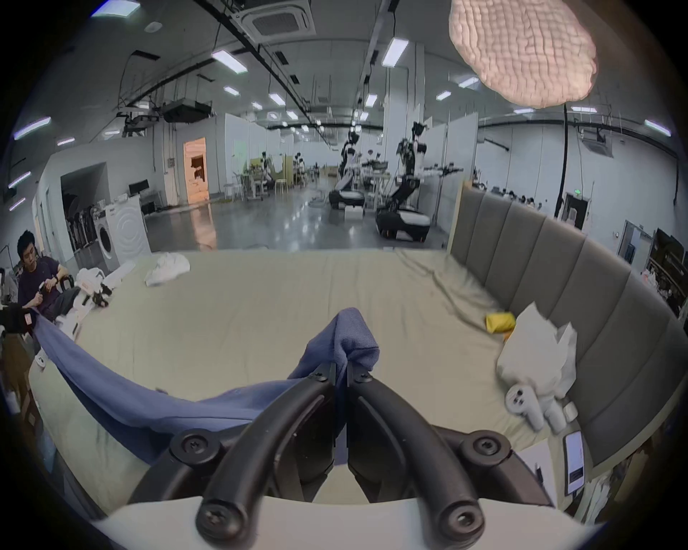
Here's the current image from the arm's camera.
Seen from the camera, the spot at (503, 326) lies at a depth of 47.3 centimeters.
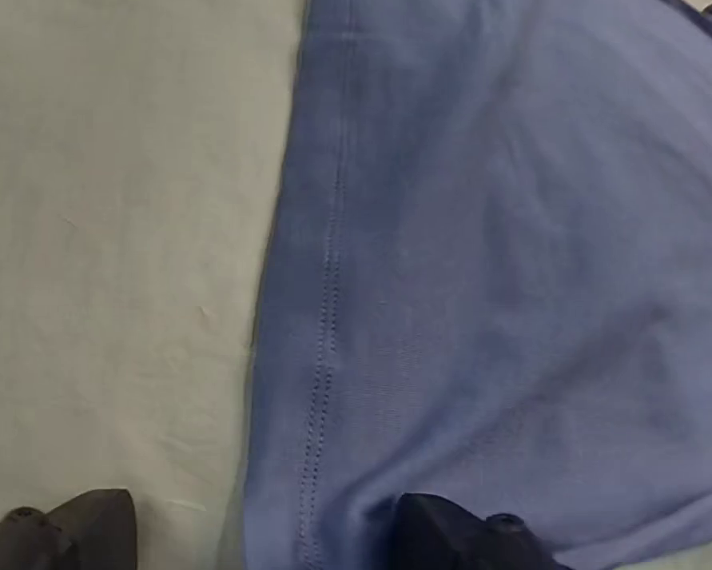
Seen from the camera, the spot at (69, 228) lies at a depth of 10.7 centimeters.
